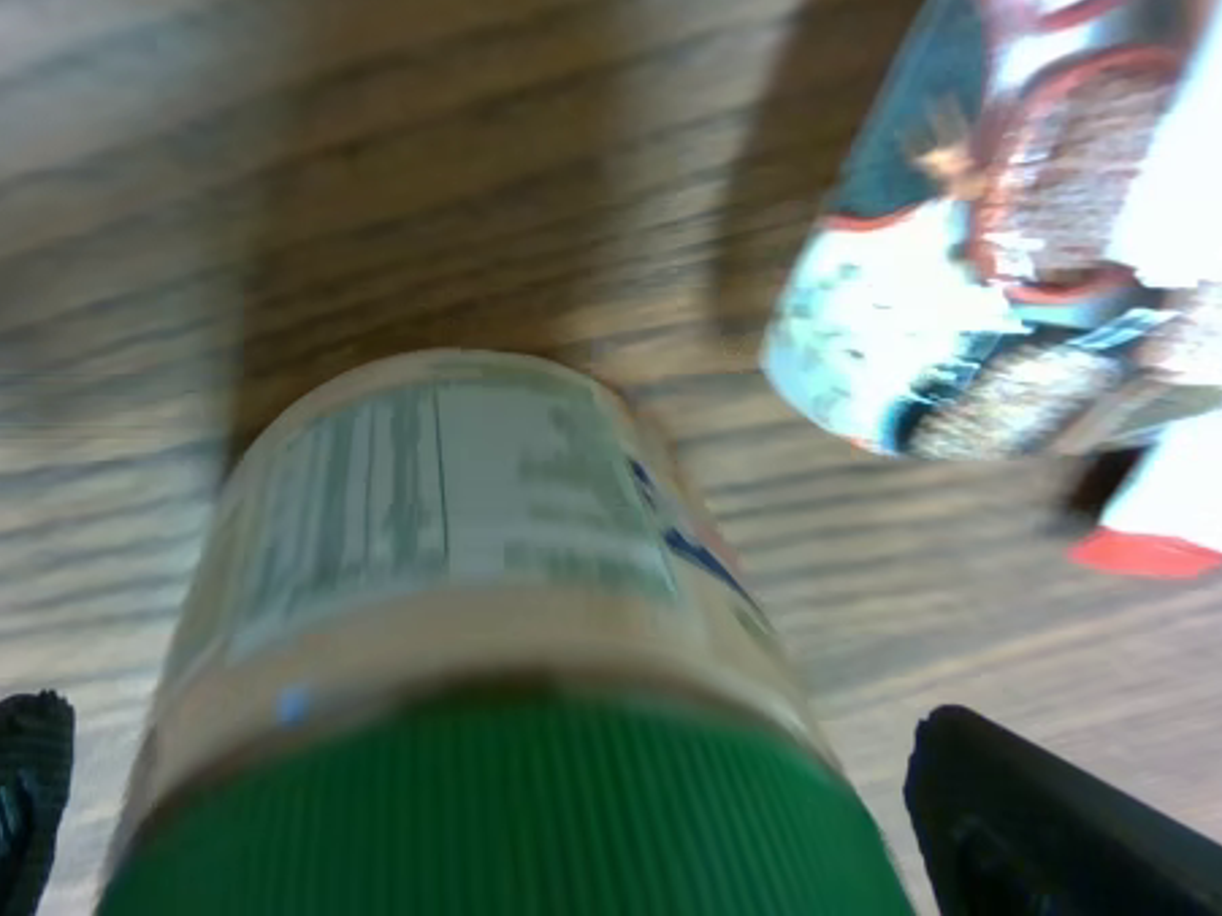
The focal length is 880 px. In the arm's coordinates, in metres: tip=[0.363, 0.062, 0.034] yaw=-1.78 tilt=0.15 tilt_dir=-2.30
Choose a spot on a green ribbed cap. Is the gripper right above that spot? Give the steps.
Green ribbed cap: pixel (494, 806)
Going straight down, the gripper lands at: (463, 536)
Gap right in the image ≈ -0.004 m
Gap up in the image ≈ 0.029 m (measured in the arm's xy plane; from this camera angle, the point appears below the landing spot)
Image right, in the arm's axes = (cos(yaw), sin(yaw)) = (cos(-1.78), sin(-1.78)) = (-0.208, -0.978)
Image up, in the arm's axes = (-sin(yaw), cos(yaw)) = (0.978, -0.208)
Move = gap right * image right + gap up * image up = -0.004 * (-0.208, -0.978) + 0.029 * (0.978, -0.208) = (0.029, -0.002) m
Target = tip + move = (0.363, 0.062) + (0.029, -0.002) = (0.392, 0.060) m
Distance to move = sqrt(0.029^2 + (-0.002)^2) = 0.029 m
Lined up (within 0.02 m)? 0.029 >= 0.02, so no
